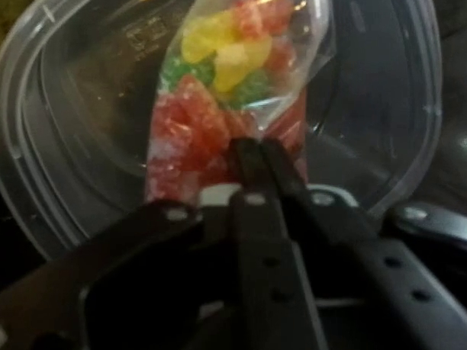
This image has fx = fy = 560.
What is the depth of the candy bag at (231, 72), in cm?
16.5
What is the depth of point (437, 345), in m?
0.075
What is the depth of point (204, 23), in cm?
16.7
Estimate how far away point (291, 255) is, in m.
0.099
